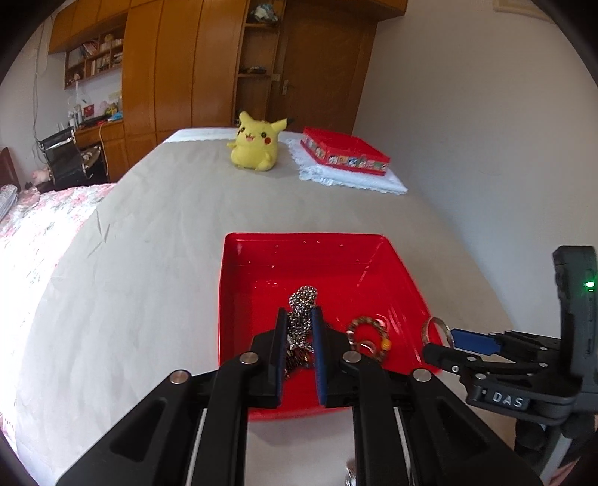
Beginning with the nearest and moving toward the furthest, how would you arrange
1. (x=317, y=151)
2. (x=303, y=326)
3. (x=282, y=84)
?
(x=303, y=326)
(x=317, y=151)
(x=282, y=84)

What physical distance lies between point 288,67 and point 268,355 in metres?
2.649

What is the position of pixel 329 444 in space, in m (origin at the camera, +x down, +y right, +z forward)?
(0.206, 0.033, 0.184)

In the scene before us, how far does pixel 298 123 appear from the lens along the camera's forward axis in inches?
91.08

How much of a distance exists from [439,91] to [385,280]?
4.966 ft

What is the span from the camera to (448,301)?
1.196 feet

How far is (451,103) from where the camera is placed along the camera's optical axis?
0.942 meters

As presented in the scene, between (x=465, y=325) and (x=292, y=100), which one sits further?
(x=292, y=100)

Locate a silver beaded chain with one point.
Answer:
[301, 318]

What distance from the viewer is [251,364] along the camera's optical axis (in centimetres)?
7.5

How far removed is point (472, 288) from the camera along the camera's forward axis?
40.4cm

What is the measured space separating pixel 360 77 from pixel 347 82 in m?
0.173

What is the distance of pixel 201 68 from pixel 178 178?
1.590m

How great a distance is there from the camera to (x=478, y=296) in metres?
0.389

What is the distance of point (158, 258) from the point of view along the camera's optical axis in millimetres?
325

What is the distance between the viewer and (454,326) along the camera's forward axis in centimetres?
32.2

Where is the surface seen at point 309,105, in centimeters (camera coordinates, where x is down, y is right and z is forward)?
(-165.8, 11.1, 217.7)

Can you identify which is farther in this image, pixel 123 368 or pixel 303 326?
pixel 123 368
